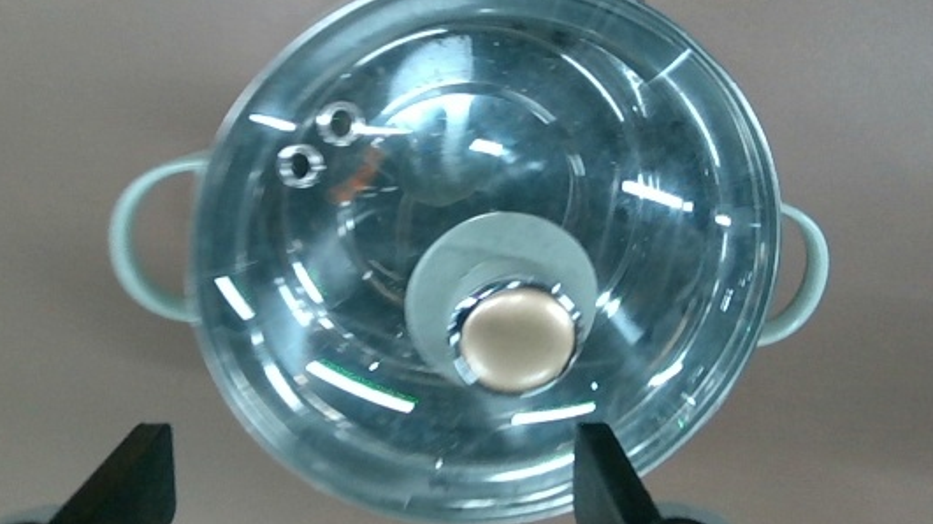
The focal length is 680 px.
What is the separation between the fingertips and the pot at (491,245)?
9.1 centimeters
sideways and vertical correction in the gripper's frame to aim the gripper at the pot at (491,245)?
3.6 centimeters right and 3.3 centimeters up
